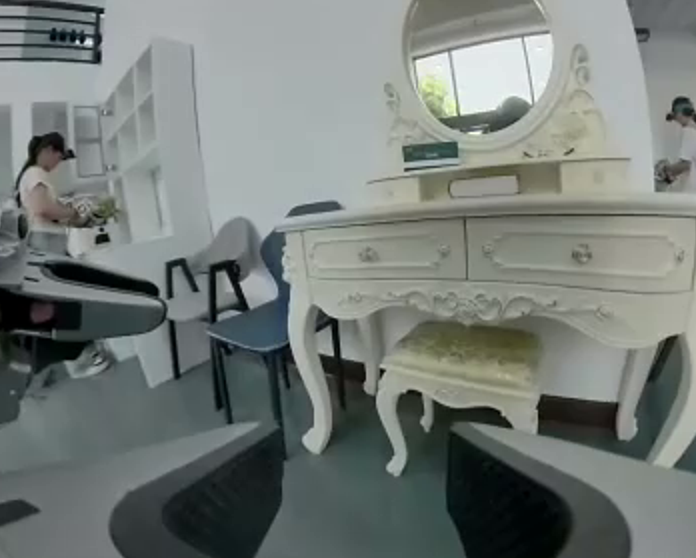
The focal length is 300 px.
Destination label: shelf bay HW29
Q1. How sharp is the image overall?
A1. Slightly soft and blurry

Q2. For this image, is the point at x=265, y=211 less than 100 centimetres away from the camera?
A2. no

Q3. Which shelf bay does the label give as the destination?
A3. The destination is shelf bay HW29.

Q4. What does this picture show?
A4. A room with an ornate cream dressing table with a round mirror, a cushioned stool beneath it, chairs beside it, people in the background, and gripper jaws in the foreground.

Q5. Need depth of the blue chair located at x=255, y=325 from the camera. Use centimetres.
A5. approximately 99.7 centimetres

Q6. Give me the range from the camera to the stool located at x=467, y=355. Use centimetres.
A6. approximately 62.4 centimetres

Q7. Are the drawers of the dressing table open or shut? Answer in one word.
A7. Shut

